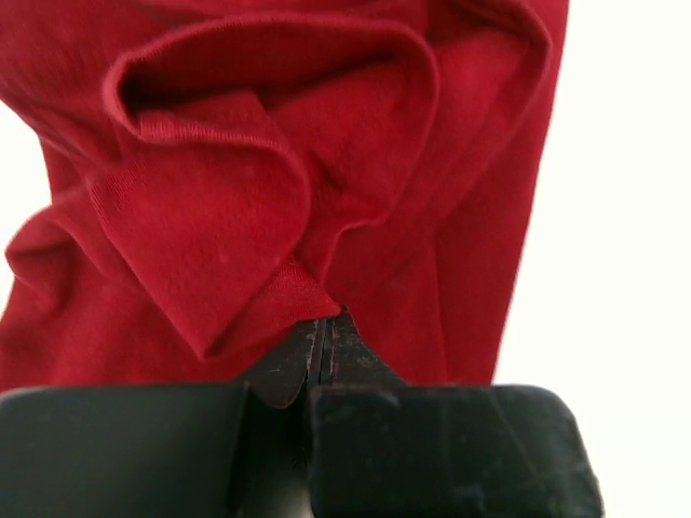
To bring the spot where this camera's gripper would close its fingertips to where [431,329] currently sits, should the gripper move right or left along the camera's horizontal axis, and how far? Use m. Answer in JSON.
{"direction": "right", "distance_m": 0.038}

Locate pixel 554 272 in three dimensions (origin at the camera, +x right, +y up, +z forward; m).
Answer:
(0.088, -0.003, 0.181)

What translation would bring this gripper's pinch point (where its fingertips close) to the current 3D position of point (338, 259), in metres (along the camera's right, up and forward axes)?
(0.002, 0.018, -0.008)

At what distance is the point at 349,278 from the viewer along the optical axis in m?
0.146

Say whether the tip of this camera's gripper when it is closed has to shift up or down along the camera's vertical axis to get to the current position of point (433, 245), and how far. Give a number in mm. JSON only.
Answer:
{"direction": "up", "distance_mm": 24}

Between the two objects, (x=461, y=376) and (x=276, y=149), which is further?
(x=461, y=376)

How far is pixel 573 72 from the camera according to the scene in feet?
0.585

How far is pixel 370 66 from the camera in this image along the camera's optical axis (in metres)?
0.133

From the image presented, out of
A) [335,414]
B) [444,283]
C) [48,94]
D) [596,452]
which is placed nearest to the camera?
[335,414]

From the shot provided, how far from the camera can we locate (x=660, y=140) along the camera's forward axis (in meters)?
0.183

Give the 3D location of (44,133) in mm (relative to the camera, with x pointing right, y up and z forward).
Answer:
(-91, 39, 125)

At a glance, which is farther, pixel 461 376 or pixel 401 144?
pixel 461 376

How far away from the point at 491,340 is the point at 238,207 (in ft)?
0.371

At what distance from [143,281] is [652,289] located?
204 mm

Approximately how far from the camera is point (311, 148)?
5.09 inches

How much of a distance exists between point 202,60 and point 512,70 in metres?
0.099

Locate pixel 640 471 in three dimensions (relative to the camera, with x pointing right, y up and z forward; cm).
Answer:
(13.2, -9.3, 18.9)

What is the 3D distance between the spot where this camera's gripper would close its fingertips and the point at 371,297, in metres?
0.016

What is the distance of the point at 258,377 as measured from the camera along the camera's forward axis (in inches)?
3.25

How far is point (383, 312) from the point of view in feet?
0.512

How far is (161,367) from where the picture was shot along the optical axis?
13.8cm

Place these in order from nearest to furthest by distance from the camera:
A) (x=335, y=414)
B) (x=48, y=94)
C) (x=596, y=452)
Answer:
1. (x=335, y=414)
2. (x=48, y=94)
3. (x=596, y=452)

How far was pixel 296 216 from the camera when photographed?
4.85 inches

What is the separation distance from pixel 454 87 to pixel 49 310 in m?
0.149

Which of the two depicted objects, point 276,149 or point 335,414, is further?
point 276,149

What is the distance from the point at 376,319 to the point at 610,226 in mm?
114

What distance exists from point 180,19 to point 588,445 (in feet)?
0.744
